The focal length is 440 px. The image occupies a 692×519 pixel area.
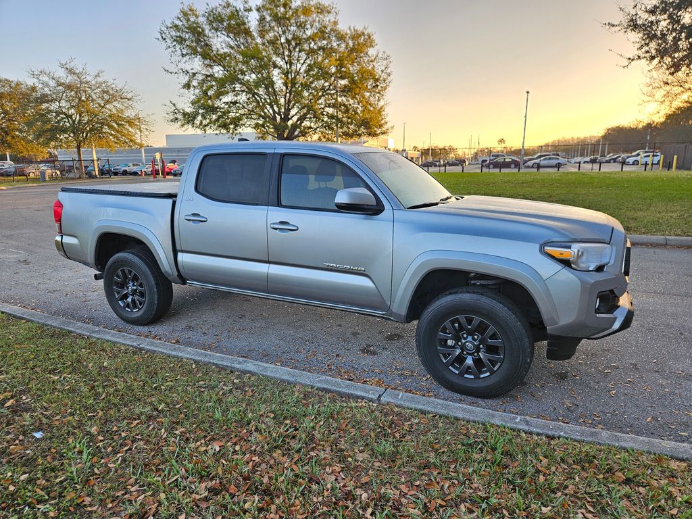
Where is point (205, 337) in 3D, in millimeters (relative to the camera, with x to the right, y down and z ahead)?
(-1433, 794, 4477)

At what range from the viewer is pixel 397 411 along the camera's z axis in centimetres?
300

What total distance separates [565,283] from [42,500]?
128 inches

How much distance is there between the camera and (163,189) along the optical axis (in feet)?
15.8

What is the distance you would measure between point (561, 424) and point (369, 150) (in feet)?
9.20

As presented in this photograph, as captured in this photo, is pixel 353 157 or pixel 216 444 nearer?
pixel 216 444

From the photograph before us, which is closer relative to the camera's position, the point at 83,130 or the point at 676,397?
the point at 676,397

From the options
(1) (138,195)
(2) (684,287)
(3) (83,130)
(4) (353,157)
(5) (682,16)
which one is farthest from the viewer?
(3) (83,130)

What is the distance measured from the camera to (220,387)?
330 centimetres

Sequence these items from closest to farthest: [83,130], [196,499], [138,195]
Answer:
[196,499], [138,195], [83,130]

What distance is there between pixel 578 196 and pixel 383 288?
38.6 feet

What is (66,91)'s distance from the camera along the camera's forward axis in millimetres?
37812

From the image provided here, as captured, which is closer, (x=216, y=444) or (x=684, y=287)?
(x=216, y=444)

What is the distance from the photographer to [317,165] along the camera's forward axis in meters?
3.92

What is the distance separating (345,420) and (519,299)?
164 centimetres

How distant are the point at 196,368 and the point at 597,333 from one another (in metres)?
3.02

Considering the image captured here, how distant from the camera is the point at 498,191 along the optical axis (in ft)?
50.5

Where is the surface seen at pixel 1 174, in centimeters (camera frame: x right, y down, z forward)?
(-3417, -842, 4369)

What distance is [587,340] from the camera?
430 cm

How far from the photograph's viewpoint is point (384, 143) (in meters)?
64.8

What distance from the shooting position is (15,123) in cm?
3656

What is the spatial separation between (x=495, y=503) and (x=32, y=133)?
46.9 m

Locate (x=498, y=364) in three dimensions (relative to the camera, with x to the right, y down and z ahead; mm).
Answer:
(1101, 760, 3182)
